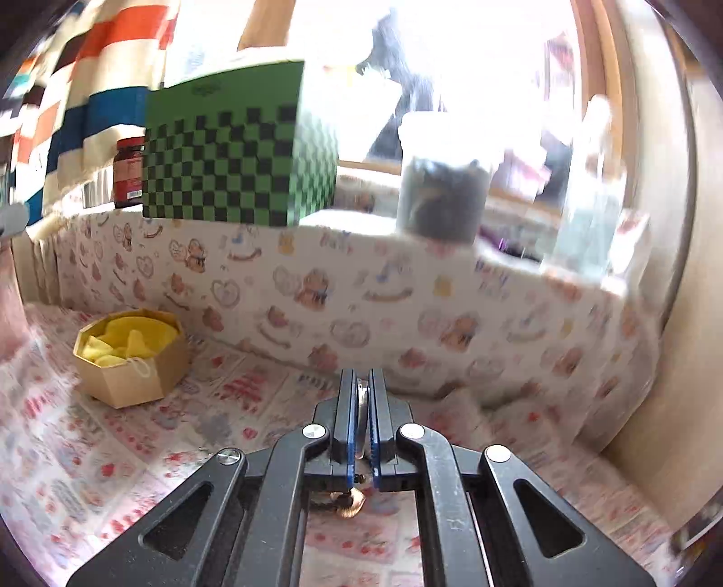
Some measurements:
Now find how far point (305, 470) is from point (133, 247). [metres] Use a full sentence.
The straight-line distance between point (133, 247) and point (305, 470) is 0.347m.
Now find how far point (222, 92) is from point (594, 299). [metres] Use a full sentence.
The straight-line distance between point (594, 299) and point (222, 92) is 0.368m.
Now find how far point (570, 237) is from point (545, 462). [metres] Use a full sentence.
The straight-line distance between point (545, 462) and point (570, 237) is 0.229m.
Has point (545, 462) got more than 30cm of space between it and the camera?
no
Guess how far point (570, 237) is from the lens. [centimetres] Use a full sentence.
The depth of point (570, 237) is 23.4cm.
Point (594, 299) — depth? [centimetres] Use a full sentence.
The range from the camera to point (594, 299) is 19.4cm.
